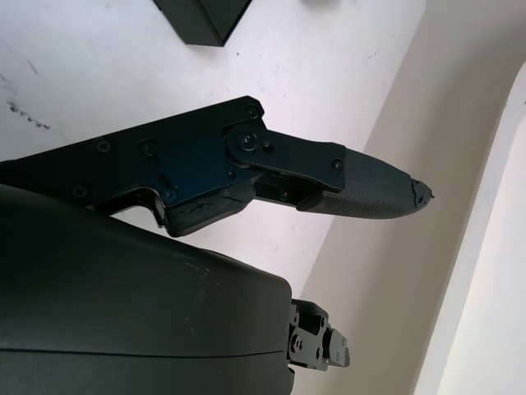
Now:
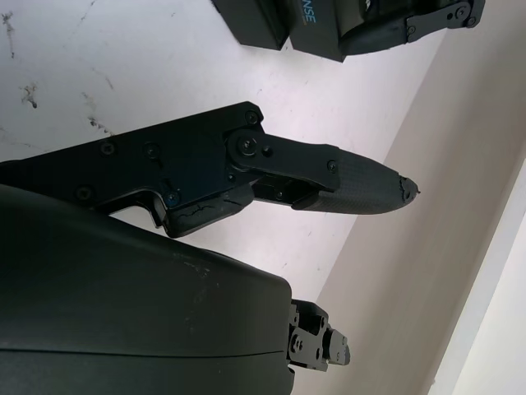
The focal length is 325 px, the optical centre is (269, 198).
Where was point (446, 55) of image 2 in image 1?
[406, 80]
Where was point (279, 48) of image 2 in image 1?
[222, 45]
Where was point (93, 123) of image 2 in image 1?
[13, 109]
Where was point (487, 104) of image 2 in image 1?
[447, 125]
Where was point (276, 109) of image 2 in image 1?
hidden
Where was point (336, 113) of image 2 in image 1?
[296, 125]
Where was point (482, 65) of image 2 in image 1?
[439, 90]
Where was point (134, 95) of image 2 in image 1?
[65, 85]
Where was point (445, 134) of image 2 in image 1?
[411, 154]
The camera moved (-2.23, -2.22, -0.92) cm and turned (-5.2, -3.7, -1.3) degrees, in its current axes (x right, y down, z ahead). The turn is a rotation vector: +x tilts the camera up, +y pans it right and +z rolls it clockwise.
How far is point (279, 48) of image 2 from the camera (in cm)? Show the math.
Match in image 1: (222, 45)
Lens distortion: small
With the camera's turn undone = (222, 45) rotated by (5.2, 3.7, 1.3) degrees = (245, 8)
Parallax in y = 8 − 48 = -40 px
Pixels from centre = 8 − 198 = -190 px
Depth = (focal length × move down − pixels from centre × move ahead) / parallax = (325 × (-2.22) − (-190) × (-0.92)) / (-40) = (-721.5 − 174.8) / (-40) = -896.3 / (-40) = 22.4 cm
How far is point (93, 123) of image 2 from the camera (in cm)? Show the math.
Match in image 1: (13, 109)
Lens distortion: small
With the camera's turn undone = (13, 109) rotated by (5.2, 3.7, 1.3) degrees = (41, 76)
Parallax in x = 41 − 93 = -52 px
Pixels from centre = 41 − 269 = -228 px
Depth = (focal length × move right − pixels from centre × move ahead) / parallax = (325 × (-2.23) − (-228) × (-0.92)) / (-52) = (-724.75 − 209.76) / (-52) = -934.51 / (-52) = 18.0 cm
